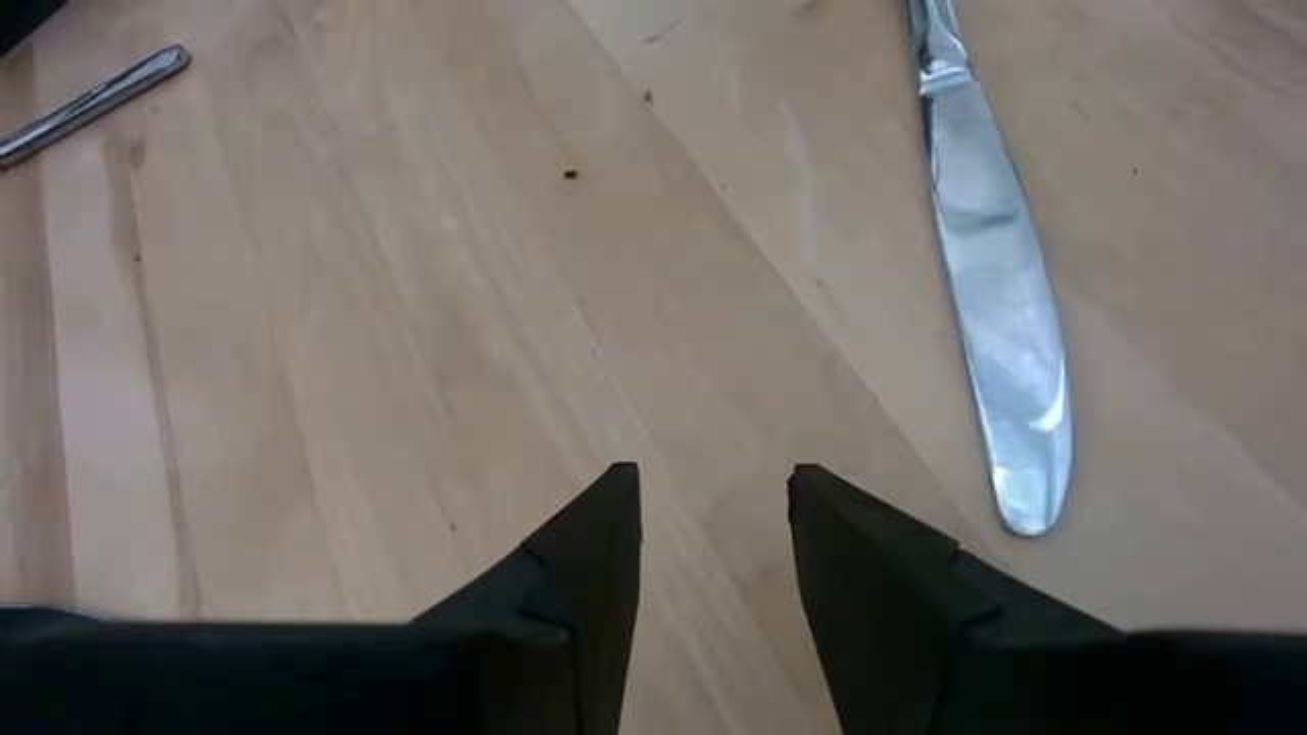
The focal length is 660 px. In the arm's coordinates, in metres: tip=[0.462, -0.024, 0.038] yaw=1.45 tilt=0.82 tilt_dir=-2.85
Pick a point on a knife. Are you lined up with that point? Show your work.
Knife: at (1013, 350)
Spot straight below the gripper: (774, 516)
Error right in the picture ≈ 0.052 m
Error up in the picture ≈ 0.030 m
Picture right, in the arm's axes = (cos(yaw), sin(yaw)) = (cos(1.45), sin(1.45)) = (0.121, 0.993)
Picture up, in the arm's axes = (-sin(yaw), cos(yaw)) = (-0.993, 0.121)
Move = error right × picture right + error up × picture up = 0.052 × (0.121, 0.993) + 0.030 × (-0.993, 0.121) = (-0.023, 0.055) m
Goal = tip + move = (0.462, -0.024) + (-0.023, 0.055) = (0.439, 0.031) m
Distance to move = √((-0.023)² + 0.055²) = 0.060 m
Lined up (within 0.02 m)? 0.060 ≥ 0.02, so no
